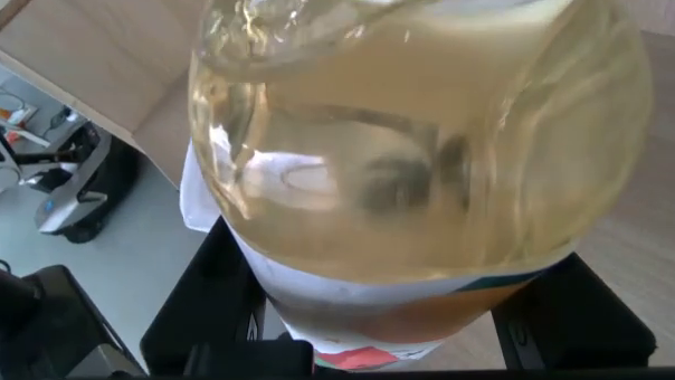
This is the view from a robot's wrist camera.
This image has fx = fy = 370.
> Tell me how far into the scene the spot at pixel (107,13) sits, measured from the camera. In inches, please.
I'd estimate 24.0 inches.
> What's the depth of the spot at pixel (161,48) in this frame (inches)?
The camera is 27.1 inches from the spot at pixel (161,48).
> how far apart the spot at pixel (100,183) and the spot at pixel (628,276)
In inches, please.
About 76.6 inches apart.
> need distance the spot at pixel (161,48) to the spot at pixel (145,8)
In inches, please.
2.9 inches or so.
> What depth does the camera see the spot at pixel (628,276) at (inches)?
12.3 inches from the camera.
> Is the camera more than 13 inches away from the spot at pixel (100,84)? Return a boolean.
true
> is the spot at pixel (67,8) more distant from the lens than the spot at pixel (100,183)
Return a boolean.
false
